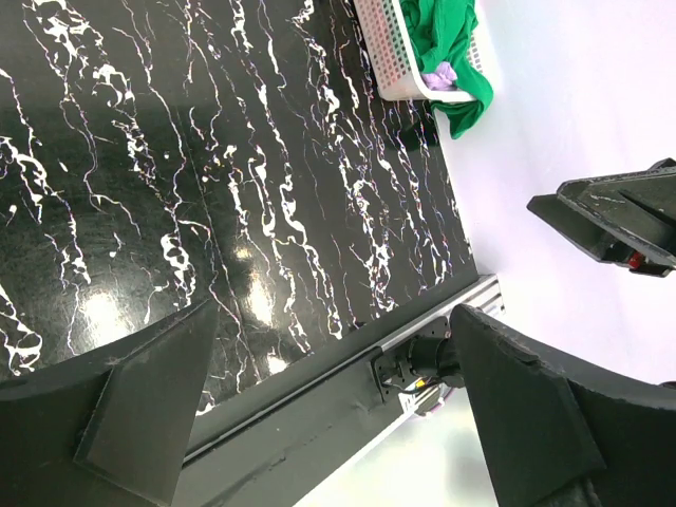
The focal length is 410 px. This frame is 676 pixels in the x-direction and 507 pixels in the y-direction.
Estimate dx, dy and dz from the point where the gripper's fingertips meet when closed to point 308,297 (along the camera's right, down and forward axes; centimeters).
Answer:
(-4.0, 3.6, 42.2)

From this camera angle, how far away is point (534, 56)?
0.72m

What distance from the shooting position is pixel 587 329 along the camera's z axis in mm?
794

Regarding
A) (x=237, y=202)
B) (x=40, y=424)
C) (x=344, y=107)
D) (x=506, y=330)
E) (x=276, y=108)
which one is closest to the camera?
(x=40, y=424)

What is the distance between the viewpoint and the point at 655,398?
6.7 cm

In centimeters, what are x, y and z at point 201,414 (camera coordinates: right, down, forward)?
(-15.5, 17.6, 45.9)

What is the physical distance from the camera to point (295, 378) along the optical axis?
544mm

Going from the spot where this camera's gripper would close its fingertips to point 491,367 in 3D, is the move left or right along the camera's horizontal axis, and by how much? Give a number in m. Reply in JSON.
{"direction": "right", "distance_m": 0.044}

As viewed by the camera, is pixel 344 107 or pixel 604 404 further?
pixel 344 107

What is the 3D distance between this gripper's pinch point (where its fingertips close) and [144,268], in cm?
35.4

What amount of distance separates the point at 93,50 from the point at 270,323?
1.187 feet

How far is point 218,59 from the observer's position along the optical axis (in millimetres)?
521

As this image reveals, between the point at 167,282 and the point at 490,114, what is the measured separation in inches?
26.43

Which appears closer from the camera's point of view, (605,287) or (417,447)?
(417,447)

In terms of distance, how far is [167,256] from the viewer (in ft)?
1.49

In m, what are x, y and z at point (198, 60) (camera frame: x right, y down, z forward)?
(-0.174, -0.242, 0.503)

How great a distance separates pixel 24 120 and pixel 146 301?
0.20 metres

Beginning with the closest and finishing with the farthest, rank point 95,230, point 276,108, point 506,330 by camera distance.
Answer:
point 506,330, point 95,230, point 276,108

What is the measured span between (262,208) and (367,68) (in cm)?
34.0

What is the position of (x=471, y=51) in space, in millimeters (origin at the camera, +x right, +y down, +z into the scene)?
(252, -394, 780)

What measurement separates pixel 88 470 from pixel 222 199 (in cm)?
45.3

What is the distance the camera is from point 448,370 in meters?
0.59

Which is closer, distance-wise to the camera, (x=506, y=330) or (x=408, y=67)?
(x=506, y=330)

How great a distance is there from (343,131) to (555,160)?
0.40 m

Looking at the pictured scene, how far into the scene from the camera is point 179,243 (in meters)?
0.46

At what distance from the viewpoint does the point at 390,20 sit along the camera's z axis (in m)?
0.62

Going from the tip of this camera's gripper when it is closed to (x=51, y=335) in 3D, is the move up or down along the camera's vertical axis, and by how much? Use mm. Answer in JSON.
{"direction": "down", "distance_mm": 53}
